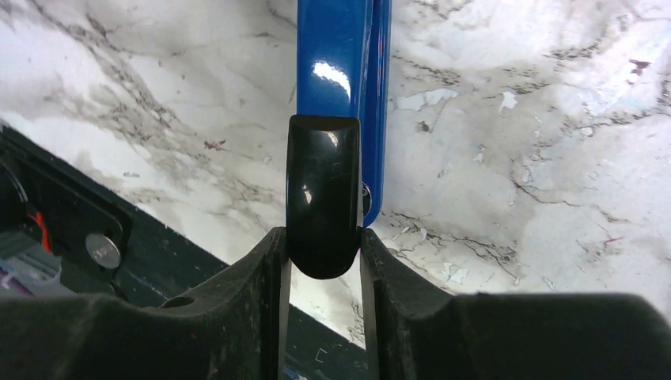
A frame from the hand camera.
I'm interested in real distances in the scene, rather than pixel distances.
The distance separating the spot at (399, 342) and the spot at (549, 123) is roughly 133 millimeters.
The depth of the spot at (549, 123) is 148 millimeters.
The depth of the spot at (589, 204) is 157 millimeters.
